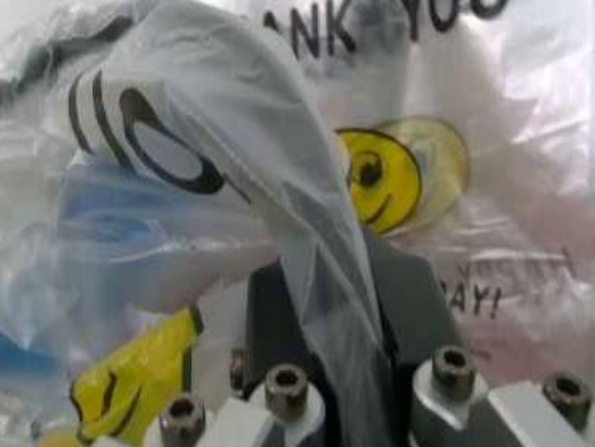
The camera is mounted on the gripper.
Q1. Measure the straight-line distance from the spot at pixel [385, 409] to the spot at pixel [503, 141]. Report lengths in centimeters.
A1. About 23.5 cm

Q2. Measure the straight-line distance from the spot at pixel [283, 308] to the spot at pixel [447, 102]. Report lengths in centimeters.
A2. About 24.8 cm

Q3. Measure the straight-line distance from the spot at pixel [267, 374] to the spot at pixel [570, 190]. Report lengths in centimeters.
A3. About 23.7 cm

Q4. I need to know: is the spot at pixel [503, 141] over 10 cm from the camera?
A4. Yes

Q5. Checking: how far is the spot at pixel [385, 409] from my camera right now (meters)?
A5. About 0.099 m

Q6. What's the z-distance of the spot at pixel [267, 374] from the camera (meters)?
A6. About 0.094 m

